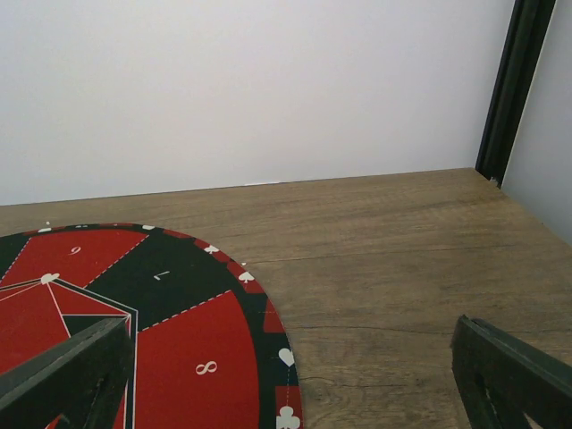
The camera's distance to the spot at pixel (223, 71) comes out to 43.3cm.
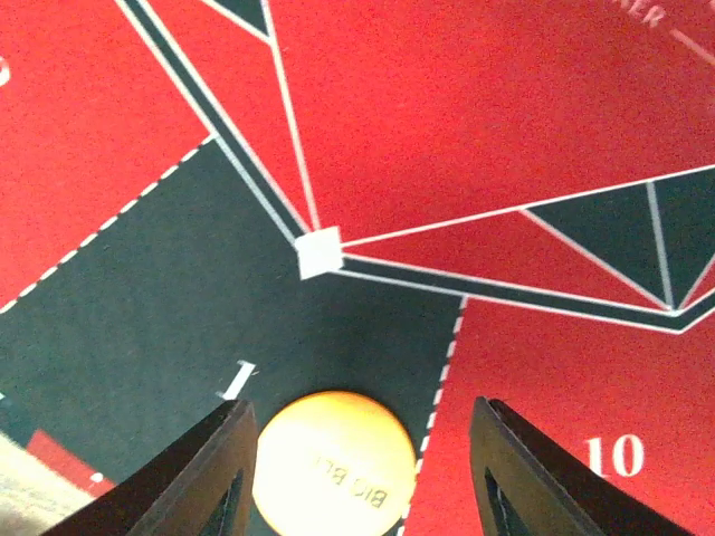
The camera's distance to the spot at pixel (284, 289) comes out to 12.8cm.
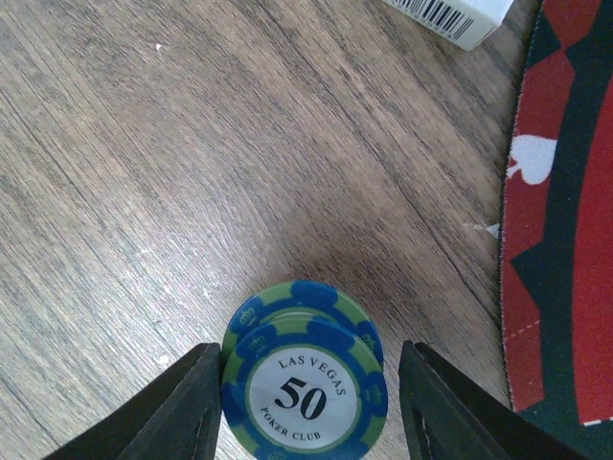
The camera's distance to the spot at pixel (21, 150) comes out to 11.1cm.
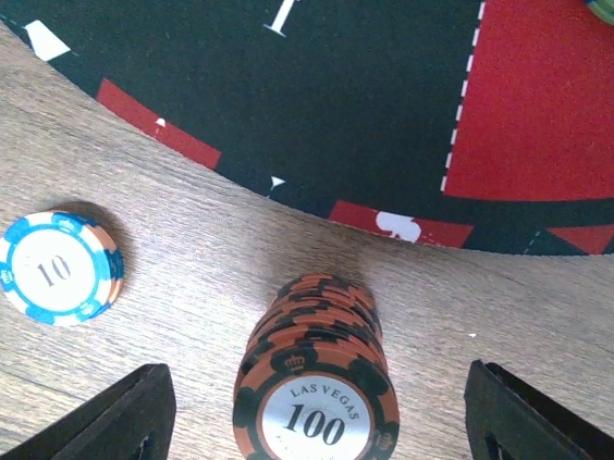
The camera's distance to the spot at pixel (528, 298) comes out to 14.7cm.
